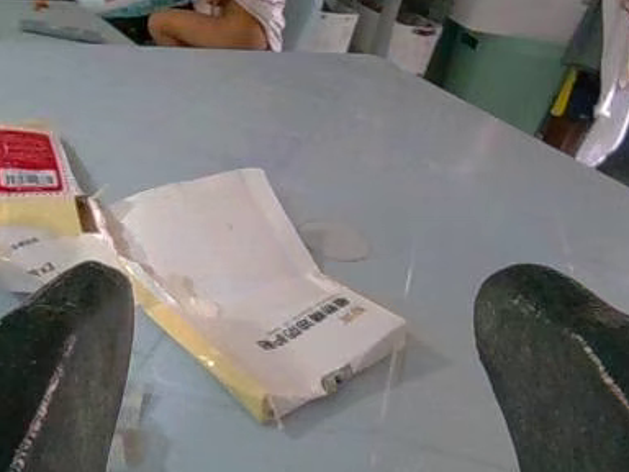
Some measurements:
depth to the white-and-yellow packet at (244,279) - 36.1 cm
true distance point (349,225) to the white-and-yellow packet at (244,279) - 12.4 cm
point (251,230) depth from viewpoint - 38.9 cm
